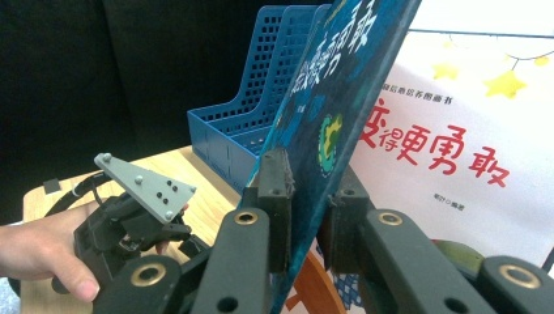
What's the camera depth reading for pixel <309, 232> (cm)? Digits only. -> 8.1
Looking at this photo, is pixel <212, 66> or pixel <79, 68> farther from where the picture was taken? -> pixel <212, 66>
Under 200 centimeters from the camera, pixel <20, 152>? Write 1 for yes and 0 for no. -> 1
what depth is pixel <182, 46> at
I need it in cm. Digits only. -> 119.9
